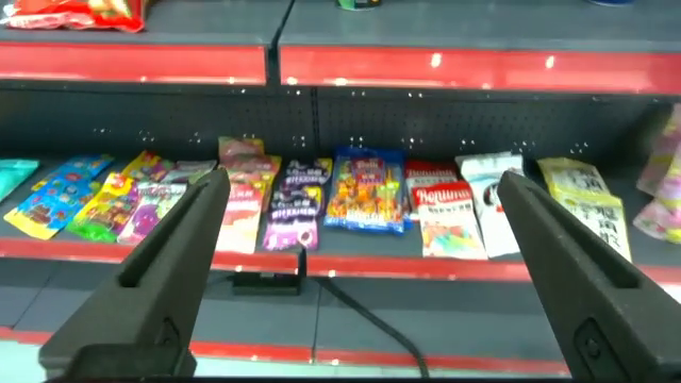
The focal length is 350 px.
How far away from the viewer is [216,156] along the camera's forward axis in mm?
883

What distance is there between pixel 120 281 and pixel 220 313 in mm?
1007

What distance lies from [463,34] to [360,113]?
0.403m

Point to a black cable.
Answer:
(367, 313)

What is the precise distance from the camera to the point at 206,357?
0.976 meters

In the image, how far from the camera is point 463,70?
37.2 centimetres

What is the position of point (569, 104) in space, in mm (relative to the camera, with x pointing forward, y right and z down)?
(738, 494, -203)

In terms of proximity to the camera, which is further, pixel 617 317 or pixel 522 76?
pixel 522 76

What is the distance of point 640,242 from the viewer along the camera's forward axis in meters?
0.697

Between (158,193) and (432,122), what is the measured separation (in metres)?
0.620

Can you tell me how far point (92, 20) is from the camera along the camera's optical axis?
0.405 m

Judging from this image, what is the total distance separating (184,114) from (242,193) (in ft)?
0.827

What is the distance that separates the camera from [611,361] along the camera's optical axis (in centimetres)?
7.4

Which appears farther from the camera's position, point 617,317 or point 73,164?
point 73,164

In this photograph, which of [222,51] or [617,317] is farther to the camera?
[222,51]

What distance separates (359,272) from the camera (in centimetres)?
68.1

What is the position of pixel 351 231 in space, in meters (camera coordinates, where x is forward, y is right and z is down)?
(0.697, 0.025, 0.064)

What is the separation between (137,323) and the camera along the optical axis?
2.69 inches
